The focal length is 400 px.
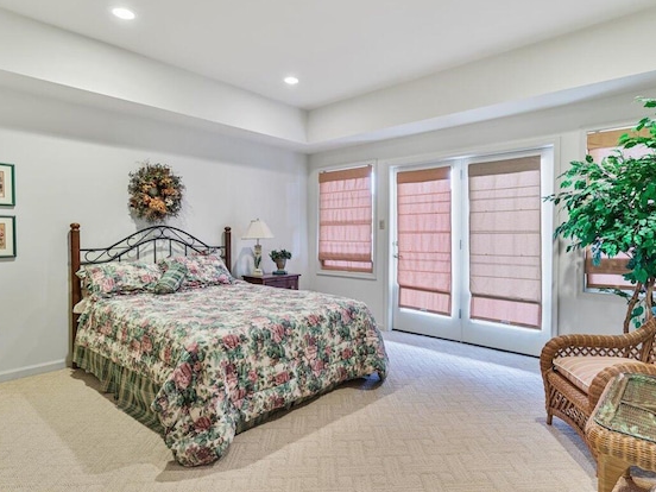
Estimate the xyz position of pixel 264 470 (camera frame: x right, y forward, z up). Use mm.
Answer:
(-328, 2129, -1166)

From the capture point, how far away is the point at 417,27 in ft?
10.1

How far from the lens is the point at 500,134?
4.01m

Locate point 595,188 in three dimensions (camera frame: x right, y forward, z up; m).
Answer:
(1.81, 2.64, 0.39)

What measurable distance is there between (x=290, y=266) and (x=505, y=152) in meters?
3.14

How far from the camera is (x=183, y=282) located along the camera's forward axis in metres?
3.86

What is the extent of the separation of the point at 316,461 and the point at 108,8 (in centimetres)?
331

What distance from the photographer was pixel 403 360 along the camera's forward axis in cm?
389

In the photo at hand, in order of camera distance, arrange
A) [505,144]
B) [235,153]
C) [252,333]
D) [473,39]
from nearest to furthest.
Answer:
[252,333], [473,39], [505,144], [235,153]

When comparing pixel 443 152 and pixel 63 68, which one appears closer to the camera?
pixel 63 68

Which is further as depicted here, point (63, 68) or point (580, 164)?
point (63, 68)

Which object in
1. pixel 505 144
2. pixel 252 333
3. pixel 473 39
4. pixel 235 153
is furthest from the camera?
pixel 235 153

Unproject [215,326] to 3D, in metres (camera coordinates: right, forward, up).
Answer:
(-0.69, 2.53, -0.49)

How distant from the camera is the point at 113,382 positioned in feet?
9.98

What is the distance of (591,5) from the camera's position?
272 cm

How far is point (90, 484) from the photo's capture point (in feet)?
6.62

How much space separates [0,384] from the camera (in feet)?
11.1

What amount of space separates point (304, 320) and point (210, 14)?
233cm

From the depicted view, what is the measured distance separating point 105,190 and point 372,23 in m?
2.87

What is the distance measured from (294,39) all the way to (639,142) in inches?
103

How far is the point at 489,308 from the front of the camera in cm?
422

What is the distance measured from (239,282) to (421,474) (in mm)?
2882

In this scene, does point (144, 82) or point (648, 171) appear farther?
point (144, 82)
